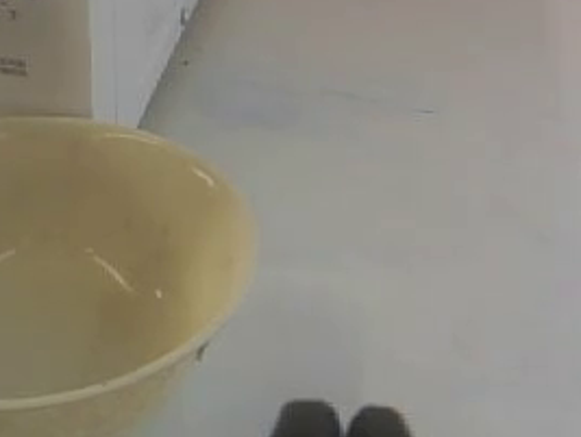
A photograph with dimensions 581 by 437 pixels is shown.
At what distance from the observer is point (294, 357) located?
0.350 metres

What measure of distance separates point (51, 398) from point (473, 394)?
143mm

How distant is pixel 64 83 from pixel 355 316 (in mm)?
125

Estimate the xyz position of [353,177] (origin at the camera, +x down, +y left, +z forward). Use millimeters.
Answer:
(-17, -26, 439)

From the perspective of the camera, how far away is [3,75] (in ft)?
1.161

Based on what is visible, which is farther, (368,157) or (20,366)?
(368,157)

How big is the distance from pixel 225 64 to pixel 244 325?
18.7 centimetres

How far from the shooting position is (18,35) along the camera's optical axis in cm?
34.5

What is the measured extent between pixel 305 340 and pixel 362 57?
0.210 meters

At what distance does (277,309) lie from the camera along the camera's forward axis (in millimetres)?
369

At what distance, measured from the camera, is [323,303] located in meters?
0.373

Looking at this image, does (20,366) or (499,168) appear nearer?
(20,366)

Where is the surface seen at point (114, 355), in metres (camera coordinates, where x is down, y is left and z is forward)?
(0.043, 0.055, 0.340)

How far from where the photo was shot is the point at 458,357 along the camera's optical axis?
354mm

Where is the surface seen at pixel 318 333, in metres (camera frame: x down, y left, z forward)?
(0.039, -0.010, 0.360)

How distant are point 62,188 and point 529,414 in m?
0.168

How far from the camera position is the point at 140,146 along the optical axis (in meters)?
0.347

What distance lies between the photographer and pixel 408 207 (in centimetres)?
42.3

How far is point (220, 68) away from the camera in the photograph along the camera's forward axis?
508mm

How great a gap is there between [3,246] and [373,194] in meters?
0.146
